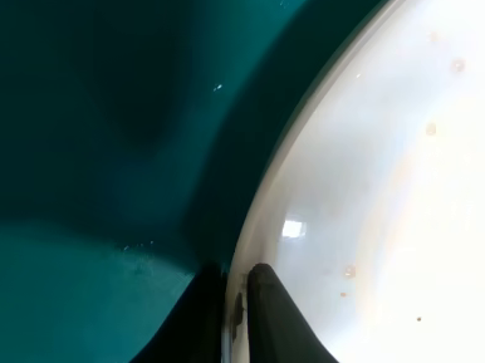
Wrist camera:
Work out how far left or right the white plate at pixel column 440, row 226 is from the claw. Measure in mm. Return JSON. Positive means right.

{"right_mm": 52}

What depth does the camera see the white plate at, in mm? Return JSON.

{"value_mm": 102}

